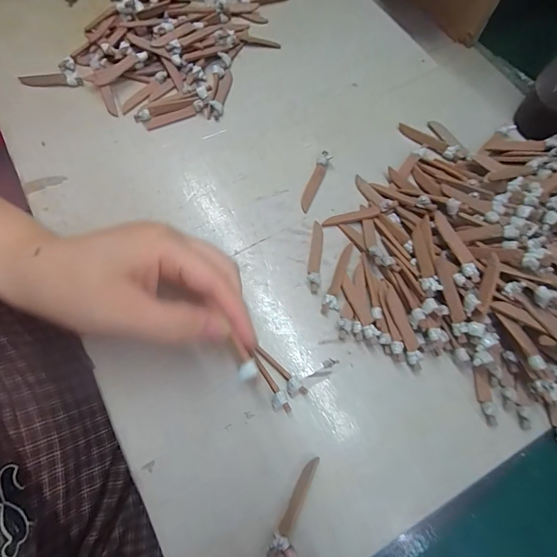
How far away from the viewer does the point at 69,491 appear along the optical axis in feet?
0.951

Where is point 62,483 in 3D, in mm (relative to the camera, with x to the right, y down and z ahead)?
(-179, 169, 286)

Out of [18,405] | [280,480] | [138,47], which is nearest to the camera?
[280,480]

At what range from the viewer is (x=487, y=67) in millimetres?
337

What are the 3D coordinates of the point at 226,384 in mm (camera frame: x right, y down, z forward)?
(-36, 73, 239)

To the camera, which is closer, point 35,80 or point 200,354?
point 200,354

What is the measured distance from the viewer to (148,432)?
22.9 cm

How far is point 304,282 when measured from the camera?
26.5 cm

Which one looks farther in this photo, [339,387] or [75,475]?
[75,475]

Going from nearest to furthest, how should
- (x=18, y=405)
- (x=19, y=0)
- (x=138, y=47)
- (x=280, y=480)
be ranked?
(x=280, y=480), (x=18, y=405), (x=138, y=47), (x=19, y=0)

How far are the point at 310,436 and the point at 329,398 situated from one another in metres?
0.027

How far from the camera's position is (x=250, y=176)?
0.971 feet

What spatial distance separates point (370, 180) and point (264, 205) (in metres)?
0.092

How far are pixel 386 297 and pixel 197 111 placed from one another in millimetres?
234

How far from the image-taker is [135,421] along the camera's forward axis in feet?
0.759

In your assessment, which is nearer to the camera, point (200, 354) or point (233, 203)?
point (200, 354)

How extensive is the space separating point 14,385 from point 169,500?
176 millimetres

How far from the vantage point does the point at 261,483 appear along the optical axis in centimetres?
21.7

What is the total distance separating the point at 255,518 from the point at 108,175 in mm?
284

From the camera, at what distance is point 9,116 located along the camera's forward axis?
0.313 meters

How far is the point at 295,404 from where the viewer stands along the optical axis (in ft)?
0.766

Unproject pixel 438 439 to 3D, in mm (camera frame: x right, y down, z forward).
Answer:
(106, 106, 229)

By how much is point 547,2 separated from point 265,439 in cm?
48.8
